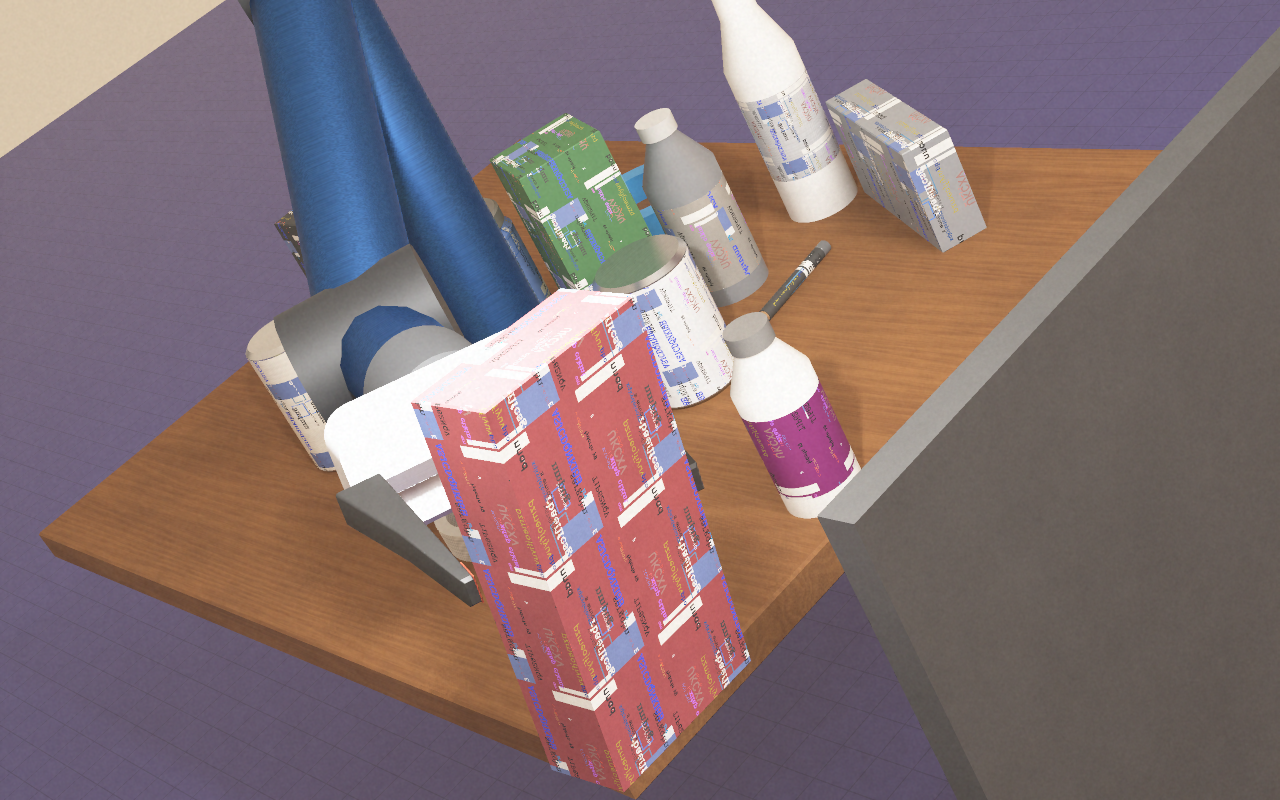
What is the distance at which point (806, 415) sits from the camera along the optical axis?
1204mm

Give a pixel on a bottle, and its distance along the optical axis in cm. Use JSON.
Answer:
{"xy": [788, 417], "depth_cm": 120.0}

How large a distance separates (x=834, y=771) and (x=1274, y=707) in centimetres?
107.0

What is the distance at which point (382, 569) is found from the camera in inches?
56.10

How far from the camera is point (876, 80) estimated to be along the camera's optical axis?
3367mm

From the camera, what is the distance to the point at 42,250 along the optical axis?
469.5 cm

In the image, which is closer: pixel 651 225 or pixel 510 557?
pixel 510 557

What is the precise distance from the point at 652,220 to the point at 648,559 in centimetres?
95.0

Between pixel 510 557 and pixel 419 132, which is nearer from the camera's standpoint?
pixel 510 557

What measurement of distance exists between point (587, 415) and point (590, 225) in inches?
29.14

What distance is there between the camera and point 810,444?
3.975 ft

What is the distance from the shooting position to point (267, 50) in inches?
41.16

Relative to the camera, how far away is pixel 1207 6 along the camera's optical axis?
304.6 cm

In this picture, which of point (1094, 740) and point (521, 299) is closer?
point (1094, 740)

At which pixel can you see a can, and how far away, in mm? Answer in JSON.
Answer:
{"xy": [673, 316], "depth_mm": 1381}

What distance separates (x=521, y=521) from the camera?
69.8 cm

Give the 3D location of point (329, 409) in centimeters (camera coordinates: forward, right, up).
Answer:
(95.8, -15.2, -0.5)

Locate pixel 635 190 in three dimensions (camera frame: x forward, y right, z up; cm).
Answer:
(176.1, -0.4, 18.9)

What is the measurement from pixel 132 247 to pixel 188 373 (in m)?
0.878
